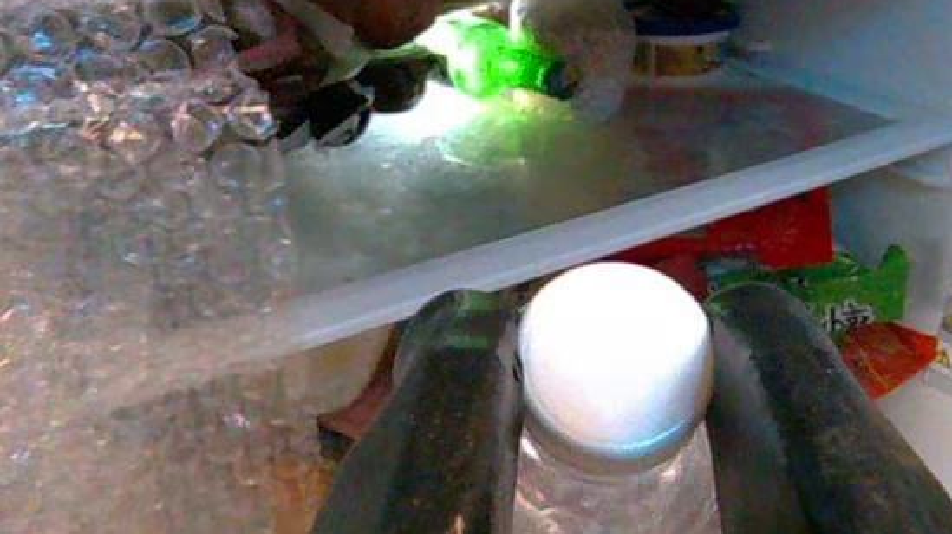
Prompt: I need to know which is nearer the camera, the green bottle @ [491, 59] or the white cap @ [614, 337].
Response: white cap

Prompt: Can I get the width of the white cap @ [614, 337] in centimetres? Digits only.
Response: 2.3

